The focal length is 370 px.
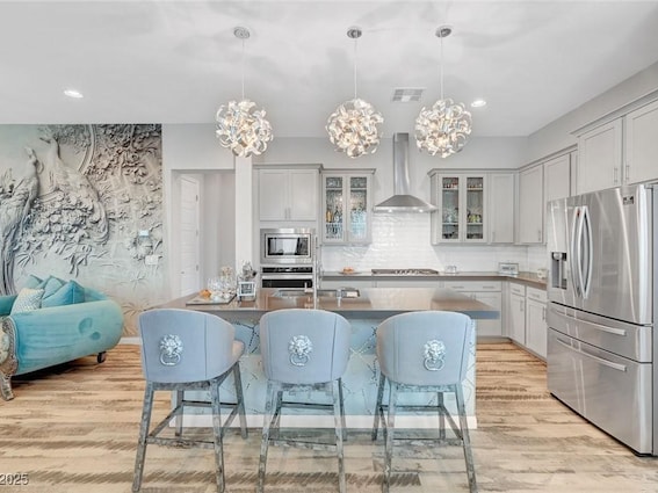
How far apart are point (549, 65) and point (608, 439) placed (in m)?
2.86

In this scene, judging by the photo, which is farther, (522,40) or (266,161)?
(266,161)

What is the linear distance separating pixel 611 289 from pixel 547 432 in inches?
43.4

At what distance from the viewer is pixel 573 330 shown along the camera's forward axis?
280 centimetres

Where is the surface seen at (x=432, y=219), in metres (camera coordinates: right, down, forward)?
(1.48, -0.38, 5.21)

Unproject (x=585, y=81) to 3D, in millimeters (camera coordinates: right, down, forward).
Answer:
(2331, -1497, 3293)

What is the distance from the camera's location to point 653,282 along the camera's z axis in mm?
2248

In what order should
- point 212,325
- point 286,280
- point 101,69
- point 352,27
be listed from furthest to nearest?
point 286,280
point 101,69
point 352,27
point 212,325

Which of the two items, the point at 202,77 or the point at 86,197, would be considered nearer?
the point at 202,77

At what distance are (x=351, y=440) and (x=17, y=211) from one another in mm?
4993

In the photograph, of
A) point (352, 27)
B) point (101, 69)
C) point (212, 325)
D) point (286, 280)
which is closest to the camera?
point (212, 325)

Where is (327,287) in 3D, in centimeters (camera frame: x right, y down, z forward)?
(-1, 54, 484)

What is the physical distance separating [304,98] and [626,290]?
3.10 metres

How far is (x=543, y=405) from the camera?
3.01 metres

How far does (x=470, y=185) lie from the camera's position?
4.99 meters

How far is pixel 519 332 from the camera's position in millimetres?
4463

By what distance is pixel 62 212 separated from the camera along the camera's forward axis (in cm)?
473

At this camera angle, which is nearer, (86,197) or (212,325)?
(212,325)

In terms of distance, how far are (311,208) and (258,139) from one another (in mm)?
2369

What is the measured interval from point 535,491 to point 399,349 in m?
1.10

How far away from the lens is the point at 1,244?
473cm

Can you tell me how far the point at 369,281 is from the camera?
188 inches

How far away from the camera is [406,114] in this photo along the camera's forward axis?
4183 millimetres
